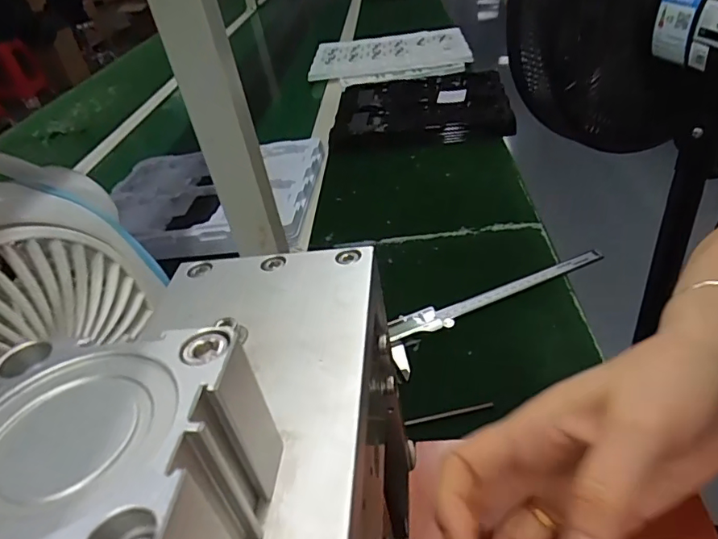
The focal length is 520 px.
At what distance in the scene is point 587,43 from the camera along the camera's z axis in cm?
58.6

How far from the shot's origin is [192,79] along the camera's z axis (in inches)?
17.04

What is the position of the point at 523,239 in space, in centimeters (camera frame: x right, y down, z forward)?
(20.3, -3.7, 62.1)

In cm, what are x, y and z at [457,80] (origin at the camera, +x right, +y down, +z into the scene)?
(21.4, -40.8, 110.4)

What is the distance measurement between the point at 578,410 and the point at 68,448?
17.1 centimetres

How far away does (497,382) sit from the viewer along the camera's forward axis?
45.0cm

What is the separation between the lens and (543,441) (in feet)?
0.655

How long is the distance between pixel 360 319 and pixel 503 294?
38.9 cm

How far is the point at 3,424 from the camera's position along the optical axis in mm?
105

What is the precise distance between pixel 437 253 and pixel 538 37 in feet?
0.902

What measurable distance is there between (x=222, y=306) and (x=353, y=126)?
75.3 cm

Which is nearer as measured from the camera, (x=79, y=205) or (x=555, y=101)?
(x=79, y=205)

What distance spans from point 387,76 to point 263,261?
1.031m

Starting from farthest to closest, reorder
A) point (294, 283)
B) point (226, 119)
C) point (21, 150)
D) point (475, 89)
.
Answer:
point (21, 150) → point (475, 89) → point (226, 119) → point (294, 283)

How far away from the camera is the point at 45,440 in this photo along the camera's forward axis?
10.1 cm

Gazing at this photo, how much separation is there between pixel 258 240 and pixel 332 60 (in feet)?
2.931

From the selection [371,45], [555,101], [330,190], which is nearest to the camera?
[555,101]

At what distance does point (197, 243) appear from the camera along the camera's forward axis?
677 millimetres

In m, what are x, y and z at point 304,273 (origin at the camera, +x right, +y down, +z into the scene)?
(-0.020, 0.002, 0.195)

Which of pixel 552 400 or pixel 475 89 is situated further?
pixel 475 89

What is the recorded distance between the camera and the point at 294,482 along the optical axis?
5.06 inches

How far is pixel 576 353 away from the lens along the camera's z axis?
45.5 cm

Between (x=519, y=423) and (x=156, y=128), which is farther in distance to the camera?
(x=156, y=128)
